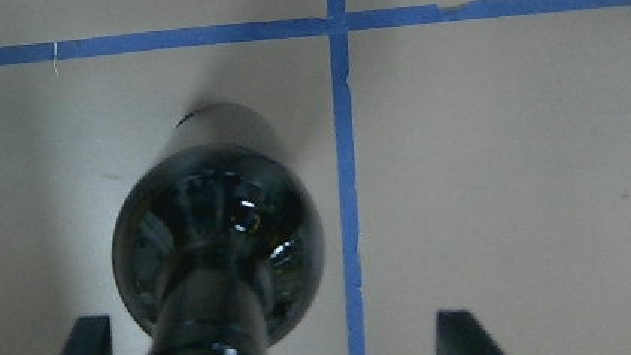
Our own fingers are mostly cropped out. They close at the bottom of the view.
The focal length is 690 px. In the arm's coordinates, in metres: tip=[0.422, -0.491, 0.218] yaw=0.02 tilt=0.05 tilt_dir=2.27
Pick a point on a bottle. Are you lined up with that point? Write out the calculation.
Bottle: pixel (218, 236)
Where the gripper would land: (271, 342)
Offset right in the image ~ -0.014 m
Offset up in the image ~ 0.013 m
Image right, in the arm's axes = (cos(yaw), sin(yaw)) = (cos(0.02), sin(0.02)) = (1.000, 0.020)
Image up, in the arm's axes = (-sin(yaw), cos(yaw)) = (-0.020, 1.000)
Move = offset right * image right + offset up * image up = -0.014 * (1.000, 0.020) + 0.013 * (-0.020, 1.000) = (-0.014, 0.013) m
Target = tip + move = (0.422, -0.491) + (-0.014, 0.013) = (0.408, -0.478) m
Distance to move = sqrt((-0.014)**2 + 0.013**2) = 0.019 m
Lined up (within 0.02 m)? 0.019 < 0.02, so yes
